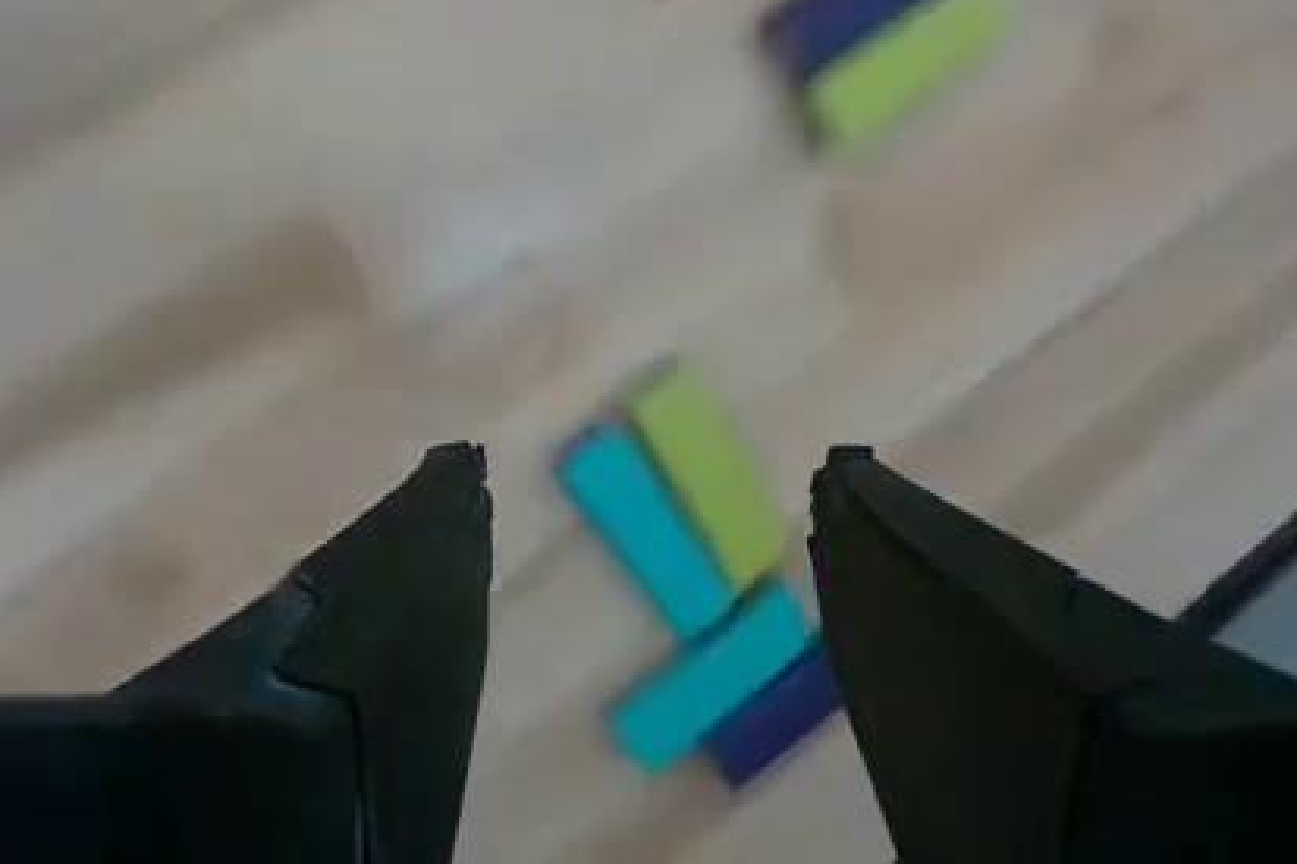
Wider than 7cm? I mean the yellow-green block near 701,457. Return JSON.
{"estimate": false}
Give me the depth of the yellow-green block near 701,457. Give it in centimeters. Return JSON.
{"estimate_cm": 33.3}
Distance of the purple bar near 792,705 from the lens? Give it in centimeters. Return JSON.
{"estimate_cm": 35.2}
